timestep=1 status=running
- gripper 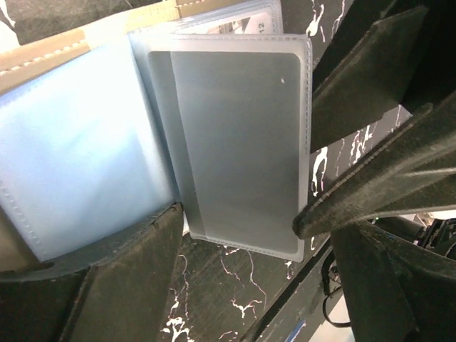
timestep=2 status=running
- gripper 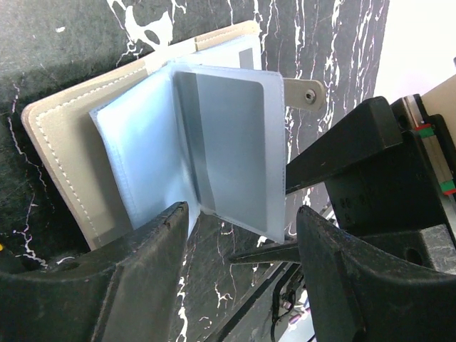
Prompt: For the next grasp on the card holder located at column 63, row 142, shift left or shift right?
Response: left

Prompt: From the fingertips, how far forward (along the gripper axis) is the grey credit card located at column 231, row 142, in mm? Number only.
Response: 24

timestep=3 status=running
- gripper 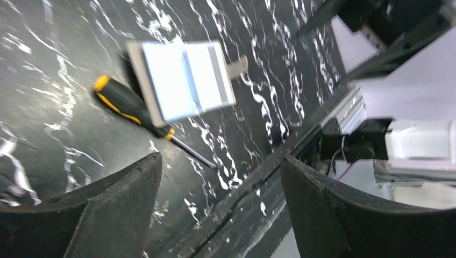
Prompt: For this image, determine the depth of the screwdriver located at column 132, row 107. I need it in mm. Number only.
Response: 259

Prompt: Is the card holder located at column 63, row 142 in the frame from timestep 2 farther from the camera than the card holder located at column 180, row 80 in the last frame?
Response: No.

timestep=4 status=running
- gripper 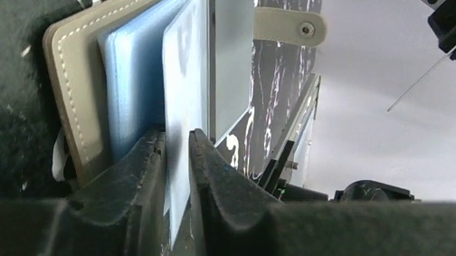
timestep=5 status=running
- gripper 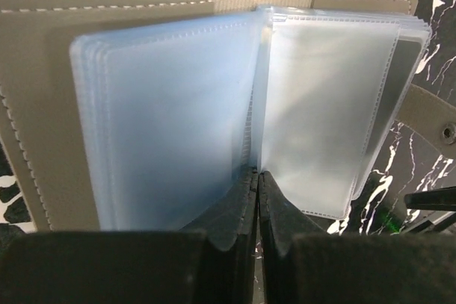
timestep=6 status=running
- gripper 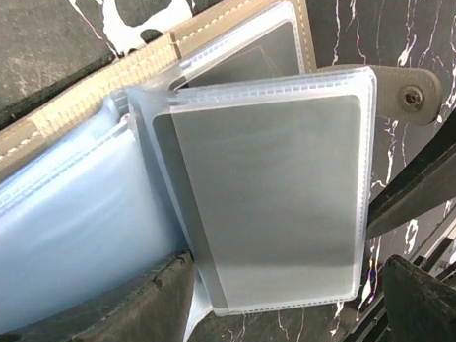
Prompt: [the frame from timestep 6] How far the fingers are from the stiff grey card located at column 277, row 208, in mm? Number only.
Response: 28

